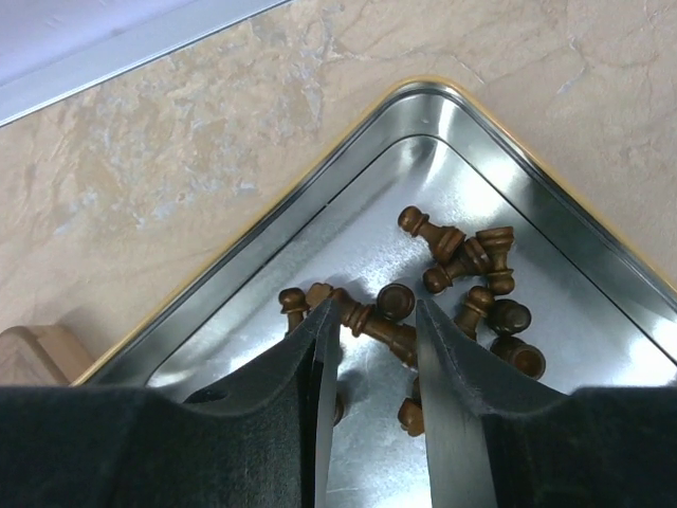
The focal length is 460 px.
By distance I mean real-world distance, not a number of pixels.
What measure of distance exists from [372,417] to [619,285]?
0.366 feet

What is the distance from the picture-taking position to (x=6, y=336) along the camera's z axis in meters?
0.20

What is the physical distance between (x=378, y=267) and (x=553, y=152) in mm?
94

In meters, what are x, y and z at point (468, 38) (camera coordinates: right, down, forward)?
(0.061, -0.101, 0.212)

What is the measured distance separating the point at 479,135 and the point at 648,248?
0.309 ft

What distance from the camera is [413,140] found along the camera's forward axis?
204 mm

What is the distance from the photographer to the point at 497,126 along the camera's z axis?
0.15m

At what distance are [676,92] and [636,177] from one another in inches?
1.76

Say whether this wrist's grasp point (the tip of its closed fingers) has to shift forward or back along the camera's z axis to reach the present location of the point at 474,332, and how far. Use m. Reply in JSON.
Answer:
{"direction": "forward", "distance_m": 0.029}

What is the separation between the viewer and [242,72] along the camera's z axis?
8.88 inches

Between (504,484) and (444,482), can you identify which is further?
(444,482)

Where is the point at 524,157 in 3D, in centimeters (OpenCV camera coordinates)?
(6.2, -3.2, 14.8)

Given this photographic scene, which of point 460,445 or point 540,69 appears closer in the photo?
point 460,445

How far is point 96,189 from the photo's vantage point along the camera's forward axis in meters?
0.23

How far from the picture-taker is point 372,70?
21.6 centimetres

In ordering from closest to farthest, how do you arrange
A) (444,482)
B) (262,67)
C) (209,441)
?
(209,441)
(444,482)
(262,67)

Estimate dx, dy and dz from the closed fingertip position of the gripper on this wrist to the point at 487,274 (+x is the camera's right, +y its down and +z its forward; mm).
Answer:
(48, -9, 33)

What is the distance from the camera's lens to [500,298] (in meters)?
0.19

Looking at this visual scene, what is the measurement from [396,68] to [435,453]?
17.7 cm

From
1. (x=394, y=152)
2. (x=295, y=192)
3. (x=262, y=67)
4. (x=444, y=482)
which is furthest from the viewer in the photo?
(x=262, y=67)

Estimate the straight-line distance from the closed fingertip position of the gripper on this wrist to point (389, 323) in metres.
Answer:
0.03

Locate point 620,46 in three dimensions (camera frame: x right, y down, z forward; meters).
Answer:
(0.130, -0.096, 0.201)

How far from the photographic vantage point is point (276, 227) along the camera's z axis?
177mm

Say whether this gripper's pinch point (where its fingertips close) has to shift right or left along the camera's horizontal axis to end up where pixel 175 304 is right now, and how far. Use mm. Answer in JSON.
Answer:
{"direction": "left", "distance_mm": 68}

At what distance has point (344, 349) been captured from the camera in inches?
7.72

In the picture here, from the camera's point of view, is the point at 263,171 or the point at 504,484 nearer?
the point at 504,484
